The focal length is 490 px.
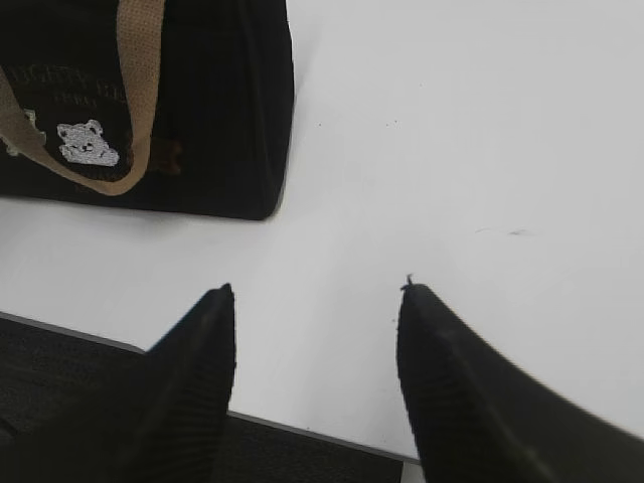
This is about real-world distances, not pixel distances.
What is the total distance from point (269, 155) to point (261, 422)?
17.9cm

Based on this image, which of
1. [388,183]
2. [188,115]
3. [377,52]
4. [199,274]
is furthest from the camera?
[377,52]

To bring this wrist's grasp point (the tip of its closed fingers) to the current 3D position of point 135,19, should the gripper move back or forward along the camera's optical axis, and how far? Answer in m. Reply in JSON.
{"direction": "forward", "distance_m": 0.143}

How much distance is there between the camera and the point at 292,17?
1.691 ft

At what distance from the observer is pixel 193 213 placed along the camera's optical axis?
0.379m

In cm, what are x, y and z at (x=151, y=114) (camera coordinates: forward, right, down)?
(29.6, -10.3, -6.5)

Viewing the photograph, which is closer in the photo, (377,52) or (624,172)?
(624,172)

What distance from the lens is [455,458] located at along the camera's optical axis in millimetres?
82

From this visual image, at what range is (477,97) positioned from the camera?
462 millimetres

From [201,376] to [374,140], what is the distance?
0.362m

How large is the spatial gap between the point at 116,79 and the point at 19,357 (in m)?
1.090

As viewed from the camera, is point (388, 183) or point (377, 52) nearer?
point (388, 183)

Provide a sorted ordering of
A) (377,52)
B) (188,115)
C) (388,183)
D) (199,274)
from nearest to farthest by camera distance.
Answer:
(188,115) → (199,274) → (388,183) → (377,52)

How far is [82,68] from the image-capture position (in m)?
0.295

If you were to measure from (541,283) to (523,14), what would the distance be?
0.320 metres

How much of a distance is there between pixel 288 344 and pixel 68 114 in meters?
0.207

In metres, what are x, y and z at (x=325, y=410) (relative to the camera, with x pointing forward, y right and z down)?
(0.309, 0.001, 0.116)

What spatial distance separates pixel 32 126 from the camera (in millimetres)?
323

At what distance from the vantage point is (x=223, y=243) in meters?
0.371

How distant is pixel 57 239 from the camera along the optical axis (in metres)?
0.369

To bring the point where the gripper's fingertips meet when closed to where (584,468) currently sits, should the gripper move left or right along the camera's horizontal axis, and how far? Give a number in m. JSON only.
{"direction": "right", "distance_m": 0.031}

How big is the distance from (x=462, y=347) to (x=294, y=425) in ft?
0.792

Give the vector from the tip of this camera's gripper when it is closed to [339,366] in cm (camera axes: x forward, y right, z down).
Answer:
(20.2, 1.1, 6.8)

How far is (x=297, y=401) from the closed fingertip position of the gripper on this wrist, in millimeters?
210

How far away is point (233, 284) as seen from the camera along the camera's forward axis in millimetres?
353

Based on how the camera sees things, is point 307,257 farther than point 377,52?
No

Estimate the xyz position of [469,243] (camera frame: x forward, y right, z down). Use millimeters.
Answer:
(377, 111, 15)
